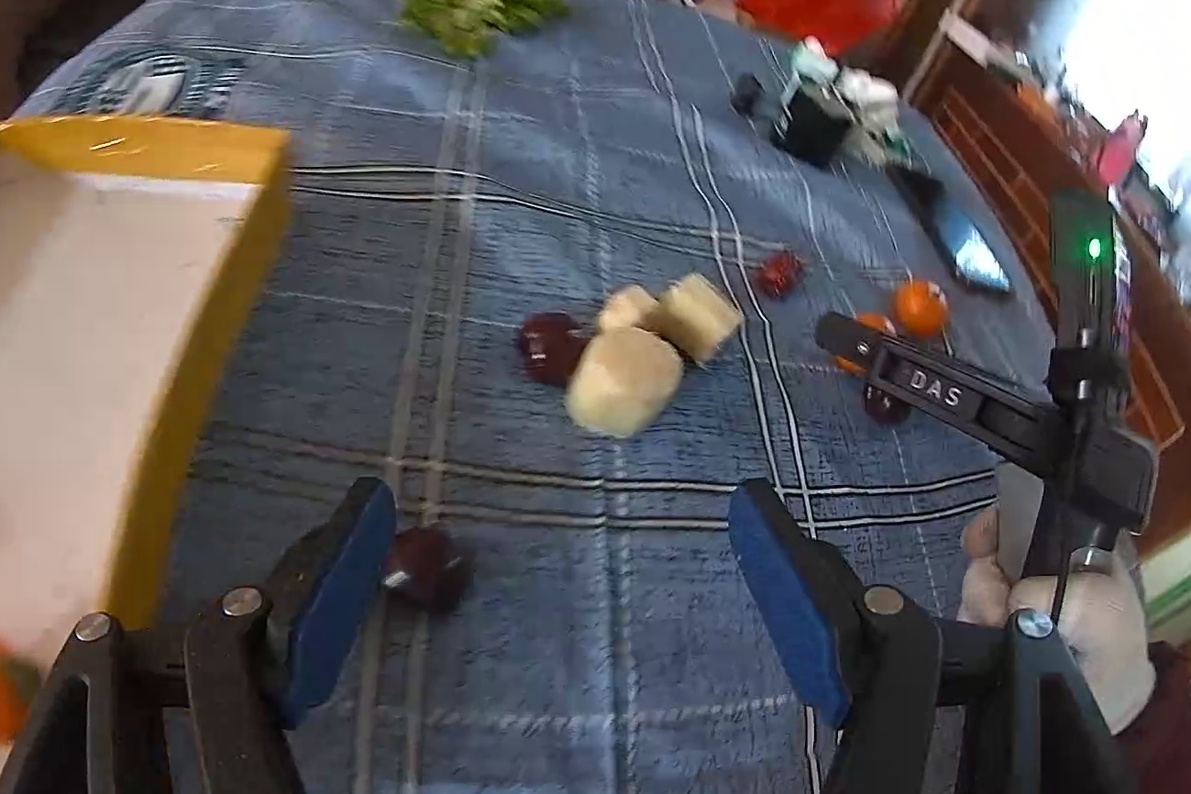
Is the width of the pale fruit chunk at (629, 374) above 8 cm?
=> No.
